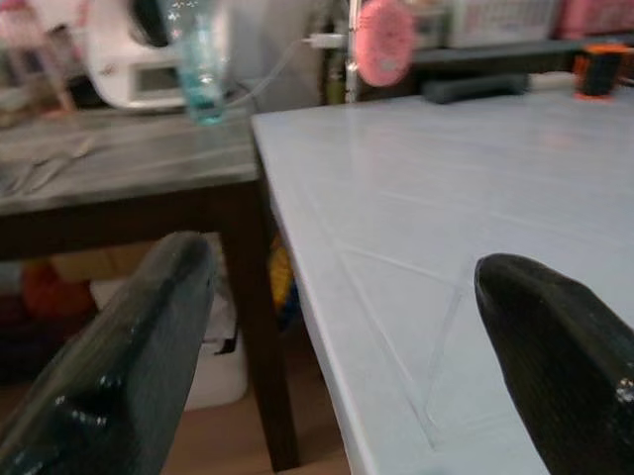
From where the picture was taken, the surface at (438, 218) is about 13.8 inches away.
The segment joining the surface at (404, 321) and the surface at (438, 218) has a length of 5.5 inches.
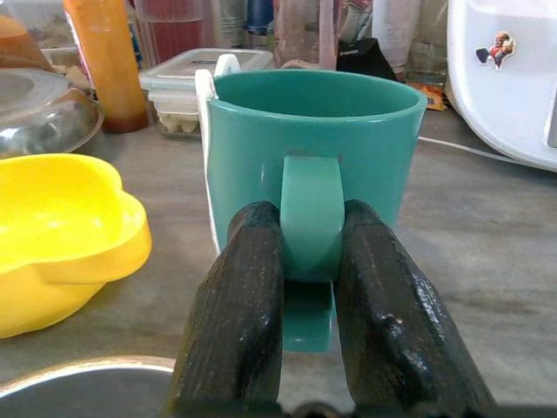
From where the picture was taken, the surface at (495, 140) is about 10.8 inches away.
The segment joining the surface at (495, 140) and the surface at (236, 153) has a length of 9.7 inches.
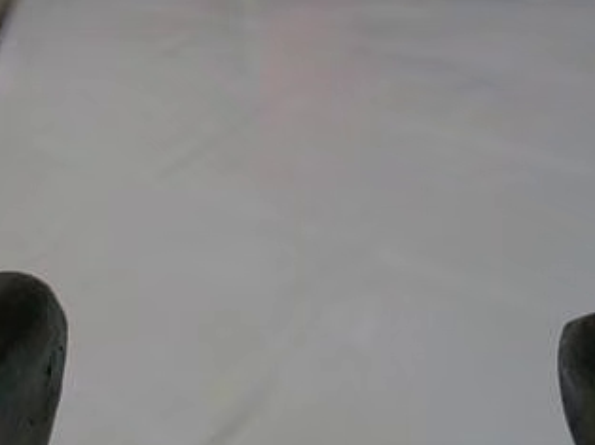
From where the picture was taken, the surface at (99, 110) is about 16.1 inches away.
The segment joining the surface at (334, 438) and the surface at (162, 167) has a length of 7.2 inches.
